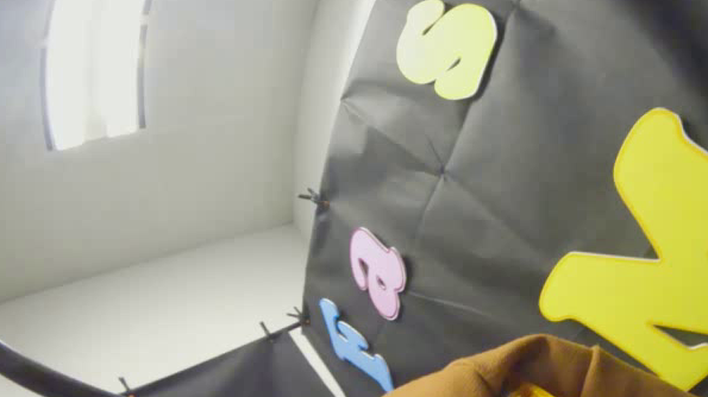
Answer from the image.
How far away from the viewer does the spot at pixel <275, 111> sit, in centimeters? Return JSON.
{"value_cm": 194.4}

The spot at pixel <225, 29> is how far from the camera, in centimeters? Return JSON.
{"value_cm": 156.3}

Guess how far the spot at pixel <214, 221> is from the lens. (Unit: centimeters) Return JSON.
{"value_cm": 210.1}

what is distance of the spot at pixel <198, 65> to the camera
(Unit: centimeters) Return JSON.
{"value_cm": 160.6}

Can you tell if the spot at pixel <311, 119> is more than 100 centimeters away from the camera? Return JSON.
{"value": true}

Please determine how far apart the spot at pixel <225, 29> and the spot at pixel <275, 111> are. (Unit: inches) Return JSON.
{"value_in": 22.6}

